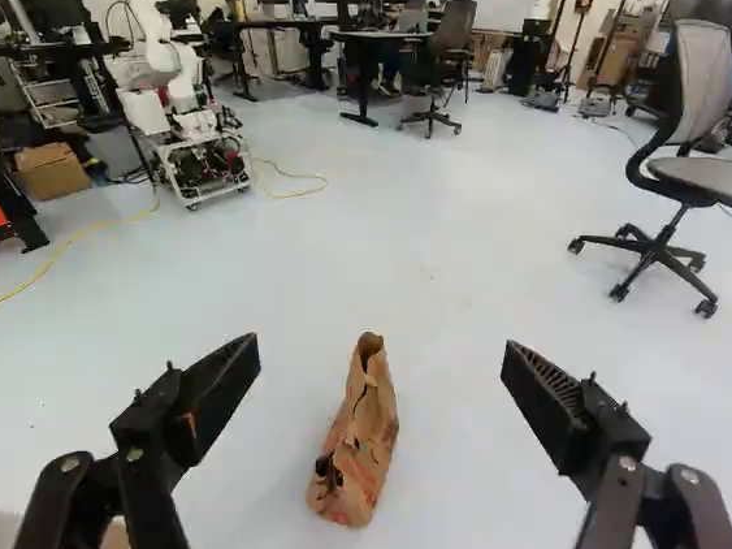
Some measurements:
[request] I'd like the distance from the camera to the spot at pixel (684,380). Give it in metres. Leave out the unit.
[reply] 1.089
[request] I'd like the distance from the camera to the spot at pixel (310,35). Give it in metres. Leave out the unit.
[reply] 4.985
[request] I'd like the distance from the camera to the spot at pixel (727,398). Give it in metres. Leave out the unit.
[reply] 1.028
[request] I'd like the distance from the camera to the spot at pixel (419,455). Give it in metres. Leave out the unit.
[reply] 0.914
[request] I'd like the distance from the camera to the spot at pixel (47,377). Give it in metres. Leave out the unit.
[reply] 1.109
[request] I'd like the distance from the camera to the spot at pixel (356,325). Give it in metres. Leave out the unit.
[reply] 1.288
